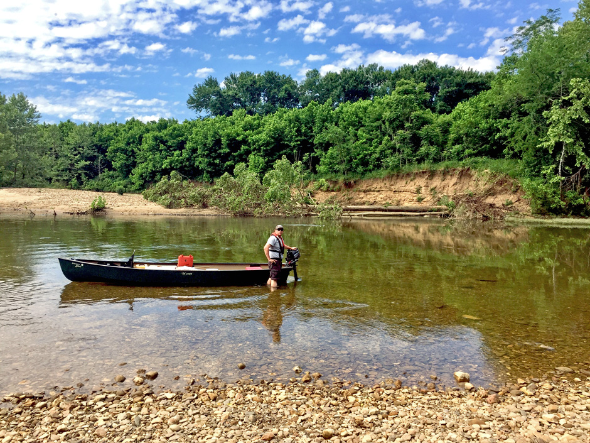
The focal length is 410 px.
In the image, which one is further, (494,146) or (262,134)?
(262,134)

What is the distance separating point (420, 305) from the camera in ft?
34.3

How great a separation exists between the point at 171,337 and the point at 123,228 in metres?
23.9

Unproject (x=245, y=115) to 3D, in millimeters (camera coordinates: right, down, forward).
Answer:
(-8400, -17978, 70562)

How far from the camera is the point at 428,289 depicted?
1205 centimetres

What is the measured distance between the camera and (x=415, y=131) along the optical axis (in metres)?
46.8

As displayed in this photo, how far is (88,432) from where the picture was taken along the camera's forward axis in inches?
187

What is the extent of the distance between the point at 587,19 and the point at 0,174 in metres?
63.9

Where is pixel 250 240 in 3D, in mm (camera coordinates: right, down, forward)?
(-2461, 1082, 23016)

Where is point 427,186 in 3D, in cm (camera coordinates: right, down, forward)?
(1400, -364, 4366)

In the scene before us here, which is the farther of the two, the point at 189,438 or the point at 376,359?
the point at 376,359

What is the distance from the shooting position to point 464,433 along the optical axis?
4.69 m

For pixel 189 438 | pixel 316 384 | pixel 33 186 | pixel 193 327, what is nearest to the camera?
pixel 189 438

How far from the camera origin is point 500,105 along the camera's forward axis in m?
38.6

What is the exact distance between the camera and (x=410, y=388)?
19.5ft

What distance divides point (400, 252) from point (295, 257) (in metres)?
7.87

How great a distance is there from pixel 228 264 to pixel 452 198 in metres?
30.6

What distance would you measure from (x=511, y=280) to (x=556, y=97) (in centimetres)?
2732

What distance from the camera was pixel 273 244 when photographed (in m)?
12.0

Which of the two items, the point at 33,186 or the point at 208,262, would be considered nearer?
the point at 208,262

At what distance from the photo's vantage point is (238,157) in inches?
2389

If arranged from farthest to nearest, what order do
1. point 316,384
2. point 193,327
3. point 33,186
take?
1. point 33,186
2. point 193,327
3. point 316,384

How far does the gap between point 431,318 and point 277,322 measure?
3.48 m
